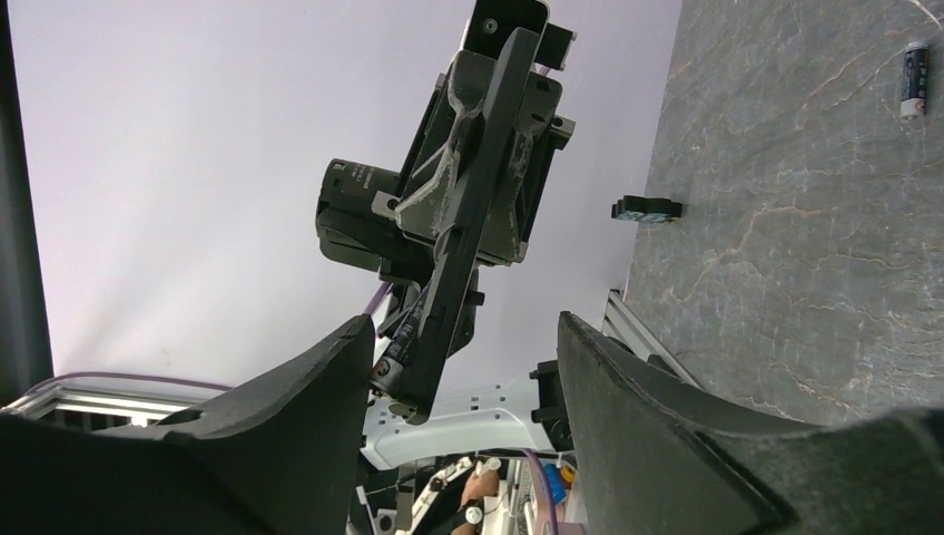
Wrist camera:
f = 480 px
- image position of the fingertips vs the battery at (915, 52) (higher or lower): lower
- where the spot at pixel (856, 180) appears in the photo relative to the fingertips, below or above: above
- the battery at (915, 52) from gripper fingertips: 312 mm
